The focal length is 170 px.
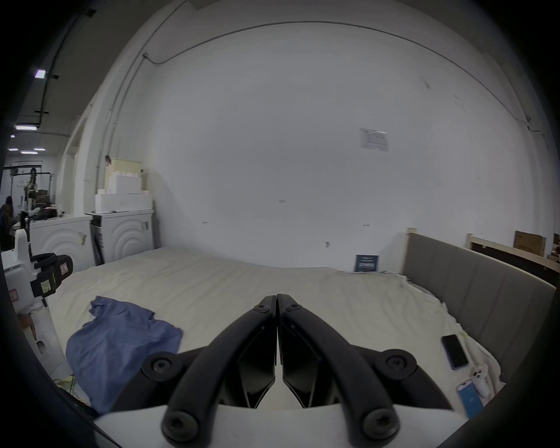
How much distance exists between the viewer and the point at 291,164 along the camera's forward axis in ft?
3.680

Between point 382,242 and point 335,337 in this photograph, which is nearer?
point 335,337

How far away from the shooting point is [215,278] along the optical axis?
0.867m

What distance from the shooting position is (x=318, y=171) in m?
1.095

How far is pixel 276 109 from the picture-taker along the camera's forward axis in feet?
3.578

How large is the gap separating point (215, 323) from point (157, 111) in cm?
226.6

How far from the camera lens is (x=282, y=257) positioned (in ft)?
3.934

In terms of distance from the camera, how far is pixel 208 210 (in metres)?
1.283

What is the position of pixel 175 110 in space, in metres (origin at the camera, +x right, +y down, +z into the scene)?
(-1.132, -1.228, 1.266)

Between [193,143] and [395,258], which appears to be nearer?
[395,258]

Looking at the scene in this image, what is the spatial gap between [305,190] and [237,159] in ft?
1.889

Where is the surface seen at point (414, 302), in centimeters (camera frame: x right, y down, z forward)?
(63.3, 36.9, 55.2)

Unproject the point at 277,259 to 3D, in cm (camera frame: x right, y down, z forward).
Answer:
(-2.3, 26.1, 120.9)

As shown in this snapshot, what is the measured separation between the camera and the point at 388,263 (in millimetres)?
1052

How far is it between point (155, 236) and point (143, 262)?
0.720m

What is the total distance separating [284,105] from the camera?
1.075 meters

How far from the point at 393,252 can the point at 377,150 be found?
29.88 inches

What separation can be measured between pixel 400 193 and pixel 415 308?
81.2 cm

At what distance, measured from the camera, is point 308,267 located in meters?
1.172

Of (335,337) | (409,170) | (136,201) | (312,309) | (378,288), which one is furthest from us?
(136,201)

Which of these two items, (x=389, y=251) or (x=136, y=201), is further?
(x=136, y=201)

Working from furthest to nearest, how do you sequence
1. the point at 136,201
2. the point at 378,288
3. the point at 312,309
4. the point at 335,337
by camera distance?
the point at 136,201 → the point at 378,288 → the point at 312,309 → the point at 335,337

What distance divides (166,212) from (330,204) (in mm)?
1485
